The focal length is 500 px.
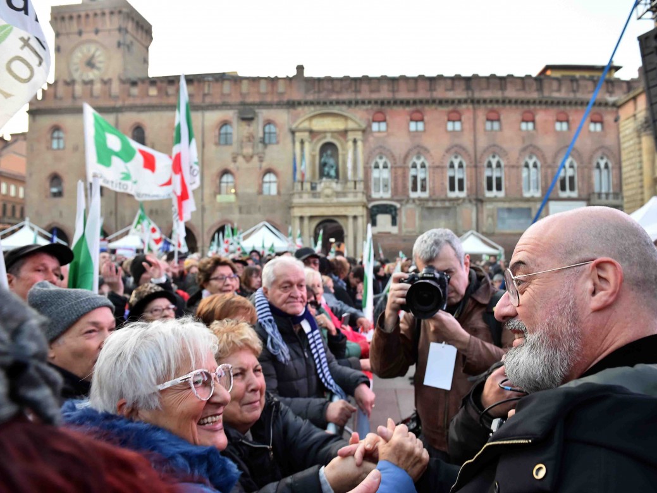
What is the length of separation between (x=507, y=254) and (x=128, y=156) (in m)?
28.2

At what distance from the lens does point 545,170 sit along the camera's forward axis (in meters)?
31.9

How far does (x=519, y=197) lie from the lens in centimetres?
3172

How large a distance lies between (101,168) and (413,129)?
27.2 meters

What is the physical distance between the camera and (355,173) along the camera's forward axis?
31.6 m

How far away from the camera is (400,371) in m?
3.44

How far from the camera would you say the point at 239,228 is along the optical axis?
103ft

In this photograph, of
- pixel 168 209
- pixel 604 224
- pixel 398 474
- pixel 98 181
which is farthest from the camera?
pixel 168 209

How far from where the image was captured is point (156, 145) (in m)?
32.1

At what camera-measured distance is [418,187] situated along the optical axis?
3200 centimetres

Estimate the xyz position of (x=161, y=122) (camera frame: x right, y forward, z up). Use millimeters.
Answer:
(-10649, 32402, 7917)

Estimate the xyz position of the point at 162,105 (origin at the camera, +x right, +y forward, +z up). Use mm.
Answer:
(-10598, 32369, 8998)

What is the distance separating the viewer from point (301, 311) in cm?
378

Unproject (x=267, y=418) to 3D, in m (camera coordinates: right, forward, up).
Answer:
(-0.33, 2.72, -0.92)

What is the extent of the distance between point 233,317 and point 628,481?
270 cm

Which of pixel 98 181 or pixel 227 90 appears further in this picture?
pixel 227 90

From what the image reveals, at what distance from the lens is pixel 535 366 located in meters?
1.55

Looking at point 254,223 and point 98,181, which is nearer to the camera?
point 98,181

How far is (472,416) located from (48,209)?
36.0 m

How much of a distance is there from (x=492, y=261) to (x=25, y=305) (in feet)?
70.1

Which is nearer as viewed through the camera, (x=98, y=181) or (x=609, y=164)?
(x=98, y=181)

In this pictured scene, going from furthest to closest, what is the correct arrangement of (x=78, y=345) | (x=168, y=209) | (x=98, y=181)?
(x=168, y=209)
(x=98, y=181)
(x=78, y=345)

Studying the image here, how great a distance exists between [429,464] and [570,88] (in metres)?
35.9
